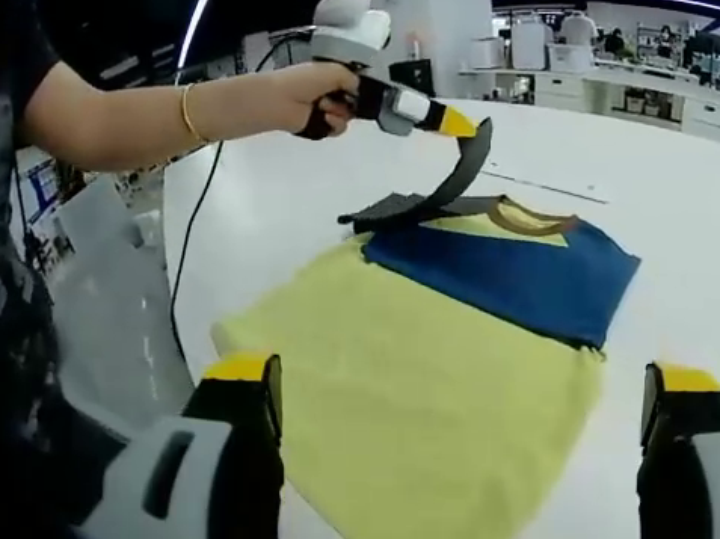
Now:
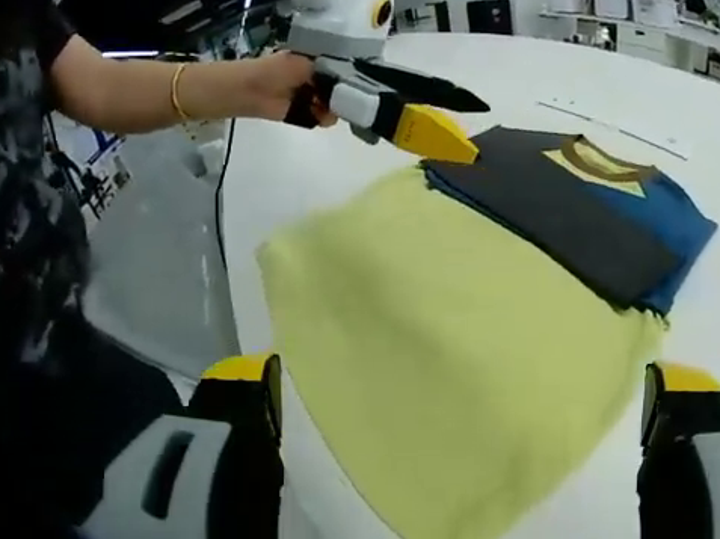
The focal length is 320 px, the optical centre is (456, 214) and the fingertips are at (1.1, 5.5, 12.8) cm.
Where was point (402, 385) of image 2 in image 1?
[371, 442]
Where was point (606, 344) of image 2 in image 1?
[549, 383]
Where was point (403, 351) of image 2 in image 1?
[367, 412]
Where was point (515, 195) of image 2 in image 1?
[447, 261]
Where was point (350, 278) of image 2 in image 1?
[307, 351]
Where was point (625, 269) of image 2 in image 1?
[558, 313]
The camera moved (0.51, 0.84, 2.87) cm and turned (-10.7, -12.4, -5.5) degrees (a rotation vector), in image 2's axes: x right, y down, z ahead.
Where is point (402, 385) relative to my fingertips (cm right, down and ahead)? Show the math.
Match in image 1: (371, 442)
Lens distortion: too large to triangulate
Depth by eye: about 19.9 cm
Right of the camera: about -3.8 cm
Down from the camera: about 12.0 cm
Offset = (right, down, depth) - fingertips = (-3.8, 12.0, 19.9) - (1.1, 5.5, 12.8) = (-4.9, 6.5, 7.1) cm
Would closing now pinch that exact spot? no
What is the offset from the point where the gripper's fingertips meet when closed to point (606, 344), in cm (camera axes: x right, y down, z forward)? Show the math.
Match in image 1: (549, 383)
Lens distortion: too large to triangulate
Depth by eye: about 19.8 cm
Right of the camera: about 10.8 cm
Down from the camera: about 9.4 cm
Offset = (right, down, depth) - fingertips = (10.8, 9.4, 19.8) - (1.1, 5.5, 12.8) = (9.7, 3.9, 7.0) cm
Would closing now pinch that exact spot? no
